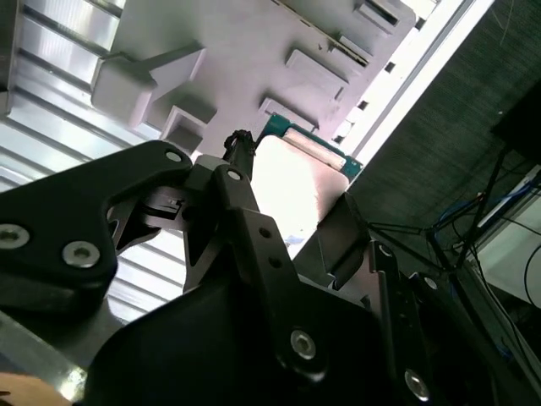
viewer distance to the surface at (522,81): 104.2cm
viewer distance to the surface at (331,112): 31.5cm
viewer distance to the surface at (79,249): 6.5cm
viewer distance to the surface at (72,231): 6.8cm
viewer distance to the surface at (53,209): 7.0cm
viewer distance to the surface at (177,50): 25.5cm
